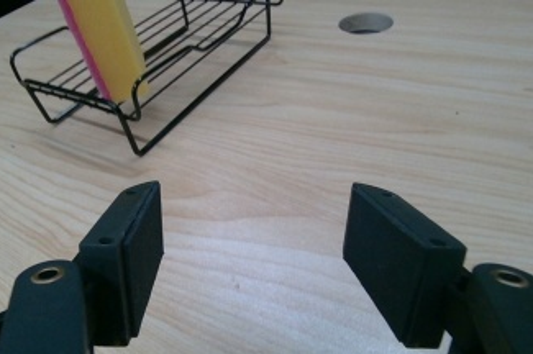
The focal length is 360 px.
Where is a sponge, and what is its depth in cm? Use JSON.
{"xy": [99, 20], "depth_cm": 20.4}
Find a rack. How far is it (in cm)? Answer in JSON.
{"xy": [194, 28], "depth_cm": 40.2}
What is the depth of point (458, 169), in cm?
20.3
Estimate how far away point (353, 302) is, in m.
0.160
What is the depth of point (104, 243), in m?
0.073
